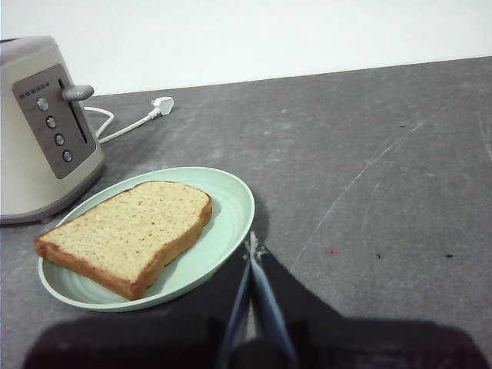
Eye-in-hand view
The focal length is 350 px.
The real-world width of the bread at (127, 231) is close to 13.5 cm.
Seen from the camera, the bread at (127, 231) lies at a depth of 31.4 cm.
